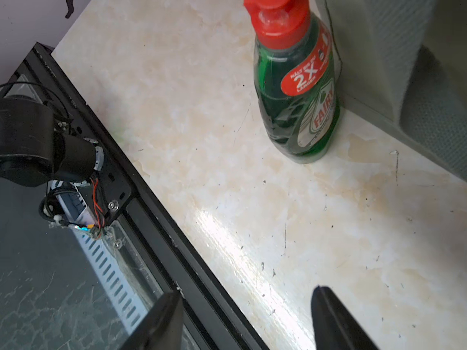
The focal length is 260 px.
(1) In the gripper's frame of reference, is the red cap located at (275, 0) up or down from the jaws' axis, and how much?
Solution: Go 9.6 centimeters up.
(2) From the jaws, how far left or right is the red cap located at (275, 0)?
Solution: Probably 1.2 centimeters right.
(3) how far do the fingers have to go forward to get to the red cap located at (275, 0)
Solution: About 7.8 centimeters, forward only.
